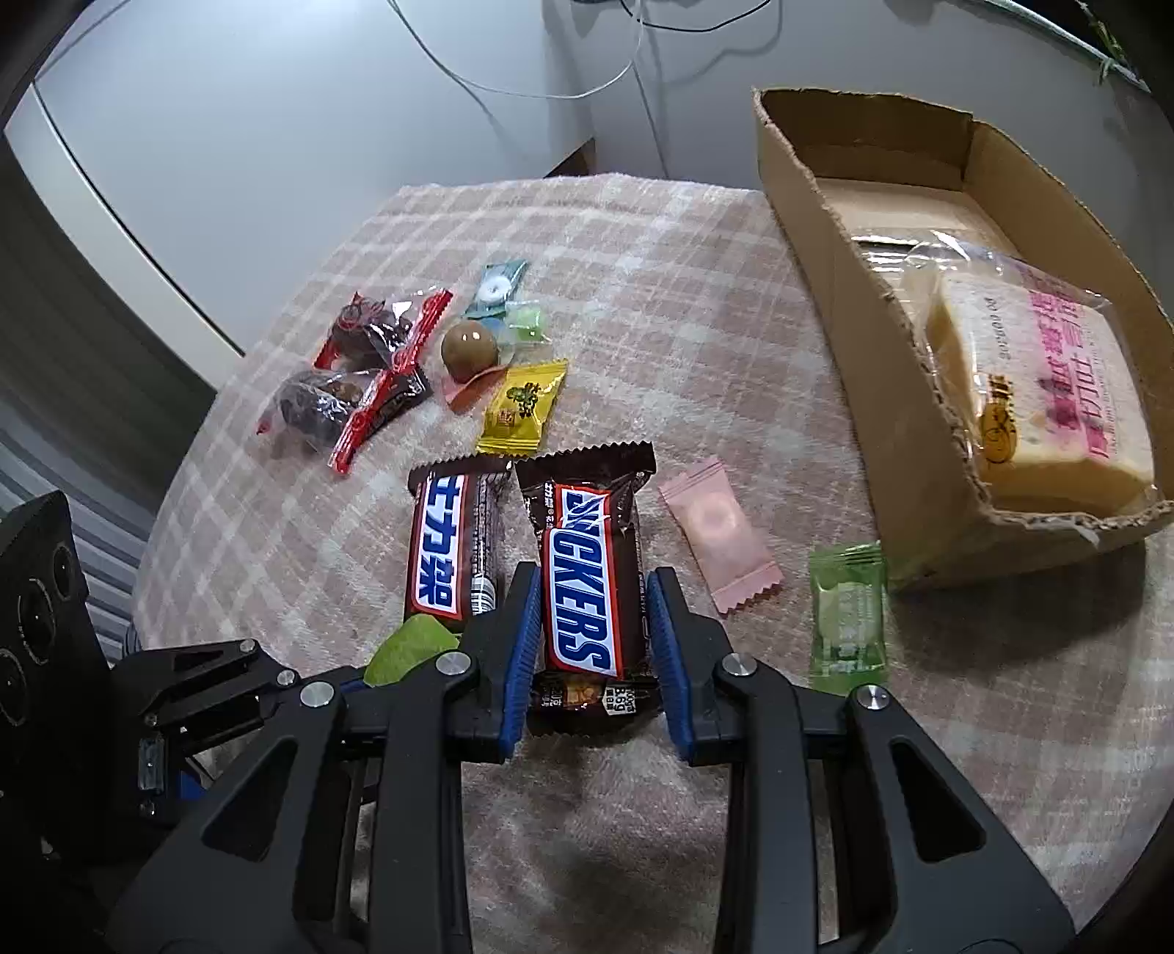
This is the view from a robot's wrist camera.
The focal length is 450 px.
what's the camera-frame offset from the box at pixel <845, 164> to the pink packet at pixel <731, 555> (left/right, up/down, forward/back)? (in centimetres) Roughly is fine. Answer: Left: 12 centimetres, then down: 21 centimetres, then back: 7 centimetres.
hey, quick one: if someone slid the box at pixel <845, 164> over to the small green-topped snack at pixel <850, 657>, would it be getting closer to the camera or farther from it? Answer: Closer.
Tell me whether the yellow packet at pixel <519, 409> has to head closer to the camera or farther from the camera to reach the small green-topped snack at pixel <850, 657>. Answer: Closer.
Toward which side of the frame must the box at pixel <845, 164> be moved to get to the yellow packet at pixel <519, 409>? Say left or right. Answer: Left.
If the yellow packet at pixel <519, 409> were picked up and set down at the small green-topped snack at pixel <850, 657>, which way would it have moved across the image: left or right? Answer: Right.
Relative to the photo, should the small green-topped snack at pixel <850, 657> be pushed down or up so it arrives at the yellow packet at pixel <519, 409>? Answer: Up.
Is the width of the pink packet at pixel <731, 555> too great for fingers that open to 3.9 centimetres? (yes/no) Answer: No.
